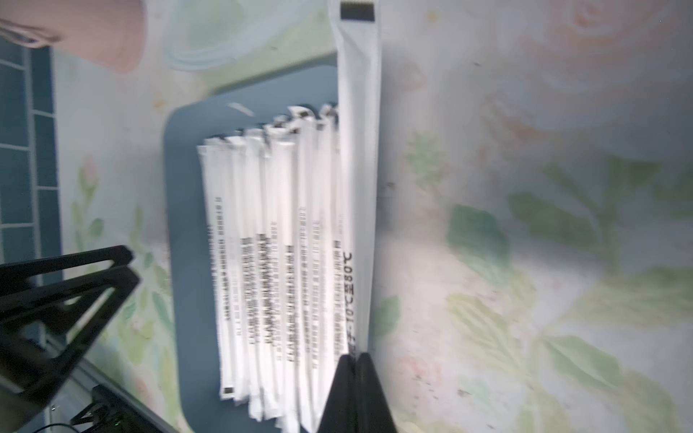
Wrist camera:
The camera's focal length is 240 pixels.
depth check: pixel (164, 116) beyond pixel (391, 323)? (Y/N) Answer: Y
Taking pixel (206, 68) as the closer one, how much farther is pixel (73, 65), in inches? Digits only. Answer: 4.6
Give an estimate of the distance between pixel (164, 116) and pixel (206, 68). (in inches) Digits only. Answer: 3.3
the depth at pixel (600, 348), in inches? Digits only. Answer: 5.2
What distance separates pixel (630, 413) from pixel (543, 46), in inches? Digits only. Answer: 7.5
